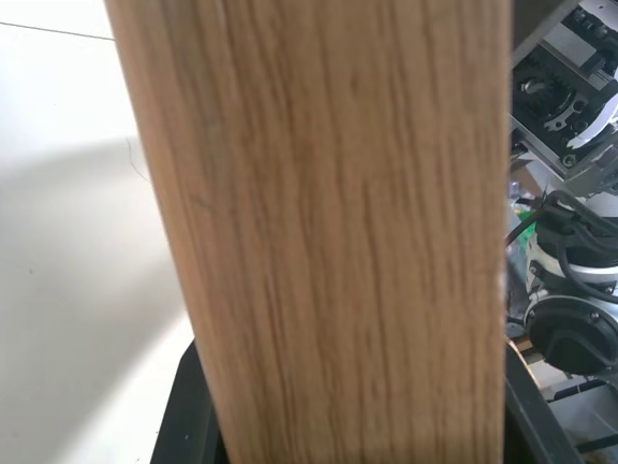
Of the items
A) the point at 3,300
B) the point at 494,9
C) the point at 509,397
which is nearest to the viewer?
the point at 494,9

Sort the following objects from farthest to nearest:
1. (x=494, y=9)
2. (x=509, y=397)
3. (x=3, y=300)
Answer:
(x=3, y=300) > (x=509, y=397) > (x=494, y=9)

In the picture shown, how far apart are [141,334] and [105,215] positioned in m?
0.098

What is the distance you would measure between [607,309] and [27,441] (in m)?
0.374

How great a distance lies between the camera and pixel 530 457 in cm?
6.0

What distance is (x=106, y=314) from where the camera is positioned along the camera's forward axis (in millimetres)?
286

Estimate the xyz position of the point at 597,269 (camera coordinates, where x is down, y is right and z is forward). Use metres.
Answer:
(0.026, 0.201, 0.299)

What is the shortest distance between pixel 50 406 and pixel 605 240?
1.193 ft

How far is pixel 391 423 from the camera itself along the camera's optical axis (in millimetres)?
57

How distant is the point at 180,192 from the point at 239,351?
0.021 m

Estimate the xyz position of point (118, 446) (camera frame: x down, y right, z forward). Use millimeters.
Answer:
(129, -114, 250)

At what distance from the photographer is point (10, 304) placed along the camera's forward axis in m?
0.240

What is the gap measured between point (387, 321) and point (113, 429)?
0.855 feet

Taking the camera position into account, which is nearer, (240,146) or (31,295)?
(240,146)

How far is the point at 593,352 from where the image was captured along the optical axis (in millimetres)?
310

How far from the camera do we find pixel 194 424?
62mm

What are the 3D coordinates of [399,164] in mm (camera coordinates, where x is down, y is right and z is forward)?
(-8, 10, 48)

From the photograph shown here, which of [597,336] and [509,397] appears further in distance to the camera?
[597,336]

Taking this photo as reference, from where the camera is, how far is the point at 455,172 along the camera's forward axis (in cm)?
4.9

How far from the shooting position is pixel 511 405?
6.6 centimetres

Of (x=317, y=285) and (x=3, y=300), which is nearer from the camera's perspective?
(x=317, y=285)

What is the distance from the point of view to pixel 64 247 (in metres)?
0.285
